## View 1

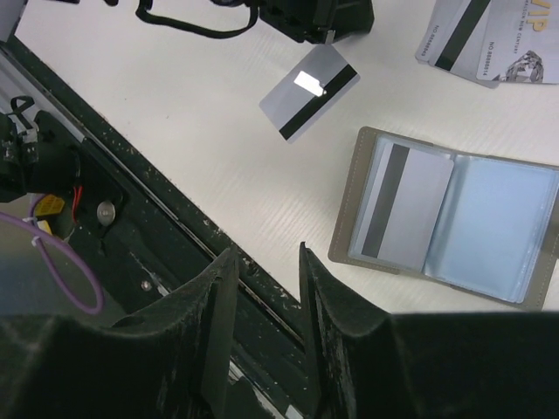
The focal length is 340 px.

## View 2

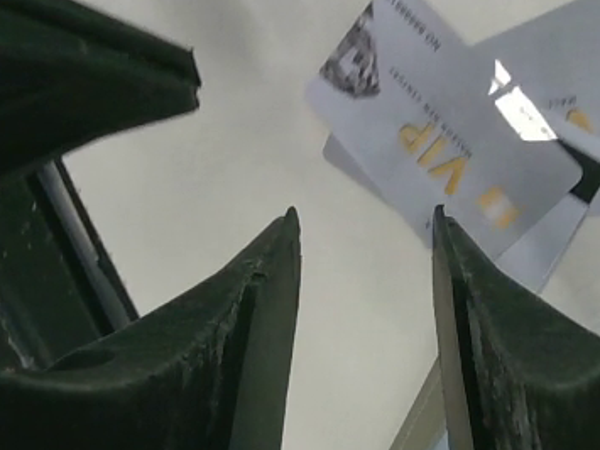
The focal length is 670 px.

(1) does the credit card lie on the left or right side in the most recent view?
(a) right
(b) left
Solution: a
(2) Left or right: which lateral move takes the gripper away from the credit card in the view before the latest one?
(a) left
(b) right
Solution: a
